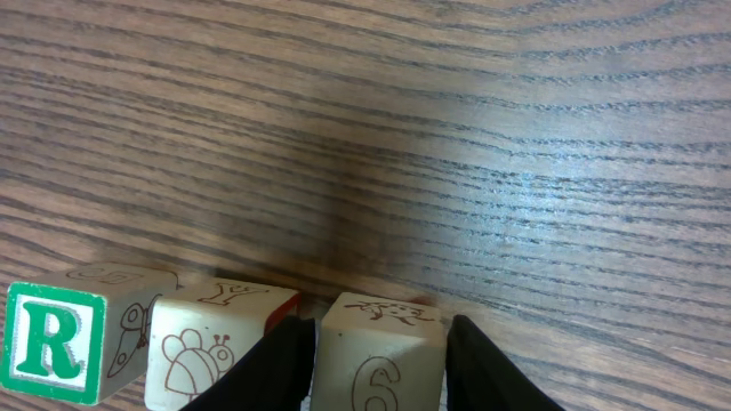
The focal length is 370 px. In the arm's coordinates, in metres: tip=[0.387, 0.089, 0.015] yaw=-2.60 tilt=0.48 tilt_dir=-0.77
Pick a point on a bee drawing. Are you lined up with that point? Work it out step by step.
Bee drawing: pixel (199, 365)
Spot straight below the gripper: (362, 337)
Error right in the image ~ -0.040 m
Error up in the image ~ -0.007 m
Image right, in the arm's axes = (cos(yaw), sin(yaw)) = (cos(-2.60), sin(-2.60)) = (-0.857, -0.516)
Image up, in the arm's axes = (-sin(yaw), cos(yaw)) = (0.516, -0.857)
Move = error right * image right + error up * image up = -0.040 * (-0.857, -0.516) + (-0.007) * (0.516, -0.857) = (0.031, 0.027) m
Target = tip + move = (0.387, 0.089) + (0.031, 0.027) = (0.418, 0.116) m
Distance to move = sqrt(0.031**2 + 0.027**2) = 0.041 m
Lined up (within 0.02 m)? 0.041 >= 0.02, so no
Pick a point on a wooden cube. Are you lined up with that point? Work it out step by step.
Wooden cube: pixel (382, 346)
Spot straight below the gripper: (362, 337)
Error right in the image ~ 0.005 m
Error up in the image ~ 0.001 m
Image right, in the arm's axes = (cos(yaw), sin(yaw)) = (cos(-2.60), sin(-2.60)) = (-0.857, -0.516)
Image up, in the arm's axes = (-sin(yaw), cos(yaw)) = (0.516, -0.857)
Move = error right * image right + error up * image up = 0.005 * (-0.857, -0.516) + 0.001 * (0.516, -0.857) = (-0.004, -0.003) m
Target = tip + move = (0.387, 0.089) + (-0.004, -0.003) = (0.383, 0.086) m
Distance to move = sqrt((-0.004)**2 + (-0.003)**2) = 0.005 m
Lined up (within 0.02 m)? 0.005 < 0.02, so yes
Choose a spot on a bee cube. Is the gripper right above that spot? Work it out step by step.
Bee cube: pixel (214, 319)
Spot straight below the gripper: (362, 337)
Error right in the image ~ -0.036 m
Error up in the image ~ 0.006 m
Image right, in the arm's axes = (cos(yaw), sin(yaw)) = (cos(-2.60), sin(-2.60)) = (-0.857, -0.516)
Image up, in the arm's axes = (-sin(yaw), cos(yaw)) = (0.516, -0.857)
Move = error right * image right + error up * image up = -0.036 * (-0.857, -0.516) + 0.006 * (0.516, -0.857) = (0.034, 0.013) m
Target = tip + move = (0.387, 0.089) + (0.034, 0.013) = (0.421, 0.102) m
Distance to move = sqrt(0.034**2 + 0.013**2) = 0.036 m
Lined up (within 0.02 m)? 0.036 >= 0.02, so no
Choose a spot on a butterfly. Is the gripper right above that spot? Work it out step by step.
Butterfly: pixel (135, 321)
Spot straight below the gripper: (362, 337)
Error right in the image ~ -0.067 m
Error up in the image ~ -0.001 m
Image right, in the arm's axes = (cos(yaw), sin(yaw)) = (cos(-2.60), sin(-2.60)) = (-0.857, -0.516)
Image up, in the arm's axes = (-sin(yaw), cos(yaw)) = (0.516, -0.857)
Move = error right * image right + error up * image up = -0.067 * (-0.857, -0.516) + (-0.001) * (0.516, -0.857) = (0.057, 0.035) m
Target = tip + move = (0.387, 0.089) + (0.057, 0.035) = (0.444, 0.124) m
Distance to move = sqrt(0.057**2 + 0.035**2) = 0.067 m
Lined up (within 0.02 m)? 0.067 >= 0.02, so no
